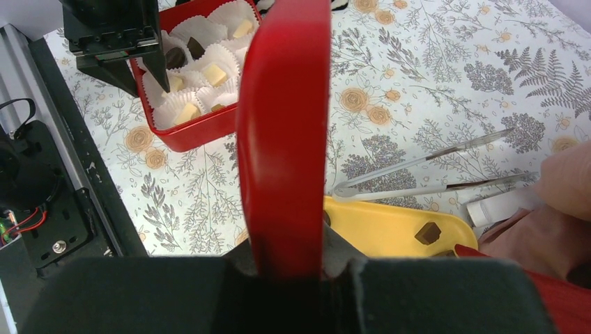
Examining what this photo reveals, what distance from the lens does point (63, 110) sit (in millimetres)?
437

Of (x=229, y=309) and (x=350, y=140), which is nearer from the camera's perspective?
(x=229, y=309)

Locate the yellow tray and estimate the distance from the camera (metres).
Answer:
(377,225), 0.364 metres

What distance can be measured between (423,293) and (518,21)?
599 mm

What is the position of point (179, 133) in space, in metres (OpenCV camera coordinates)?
(-0.143, -0.045, 0.361)

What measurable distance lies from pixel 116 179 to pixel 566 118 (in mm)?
615

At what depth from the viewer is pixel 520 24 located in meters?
0.463

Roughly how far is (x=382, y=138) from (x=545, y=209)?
0.635ft

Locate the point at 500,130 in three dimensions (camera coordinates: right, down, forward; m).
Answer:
(0.275, -0.055, 0.406)

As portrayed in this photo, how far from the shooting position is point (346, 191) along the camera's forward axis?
381 mm

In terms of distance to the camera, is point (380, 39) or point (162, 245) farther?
point (380, 39)

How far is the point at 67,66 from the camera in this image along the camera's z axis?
456 mm

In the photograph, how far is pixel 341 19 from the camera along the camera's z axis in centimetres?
47.3

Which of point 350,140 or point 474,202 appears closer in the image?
point 474,202

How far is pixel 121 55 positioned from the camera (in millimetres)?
294

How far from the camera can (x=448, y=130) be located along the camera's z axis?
1.336 ft

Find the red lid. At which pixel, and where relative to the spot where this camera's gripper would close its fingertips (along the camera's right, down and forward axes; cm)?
[282, 125], offset (-0.2, -2.6, -9.4)

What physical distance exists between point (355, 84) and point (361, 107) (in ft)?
0.127

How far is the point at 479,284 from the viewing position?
0.104 feet
